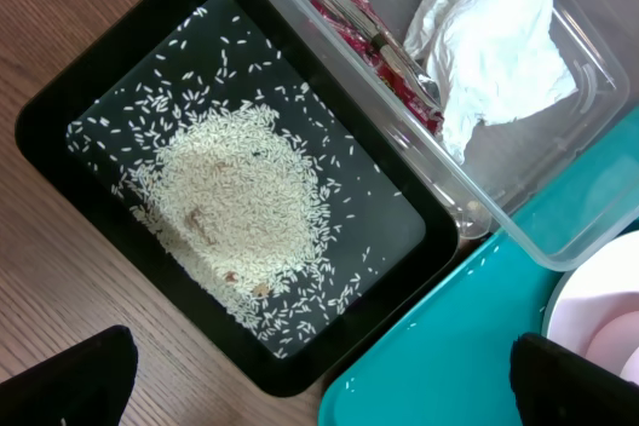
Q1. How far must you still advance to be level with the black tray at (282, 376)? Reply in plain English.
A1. The black tray at (282, 376) is 15.0 cm ahead.

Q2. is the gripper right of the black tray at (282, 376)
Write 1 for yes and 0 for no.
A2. 1

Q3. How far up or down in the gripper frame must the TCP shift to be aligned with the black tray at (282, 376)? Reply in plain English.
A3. Estimate: 18.4 cm down.

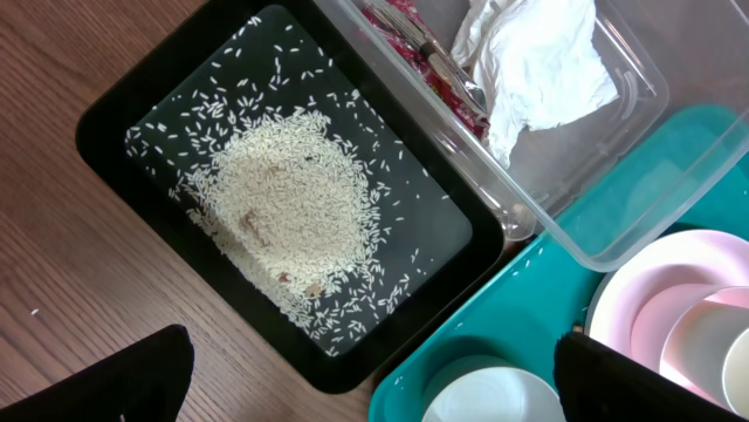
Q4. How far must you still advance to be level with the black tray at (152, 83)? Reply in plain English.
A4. The black tray is 21.8 cm ahead.

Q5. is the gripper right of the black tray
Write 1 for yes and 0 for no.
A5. 1

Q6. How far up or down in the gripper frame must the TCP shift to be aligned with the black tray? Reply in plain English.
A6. Estimate: 3.5 cm up.

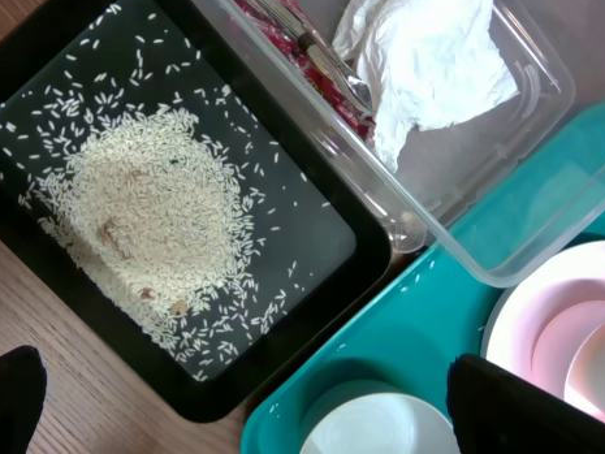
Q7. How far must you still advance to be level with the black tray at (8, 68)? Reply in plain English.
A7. The black tray is 21.9 cm ahead.

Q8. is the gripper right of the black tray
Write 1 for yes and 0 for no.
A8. 1

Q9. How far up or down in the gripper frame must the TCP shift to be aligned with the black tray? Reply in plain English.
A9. Estimate: 4.2 cm up.

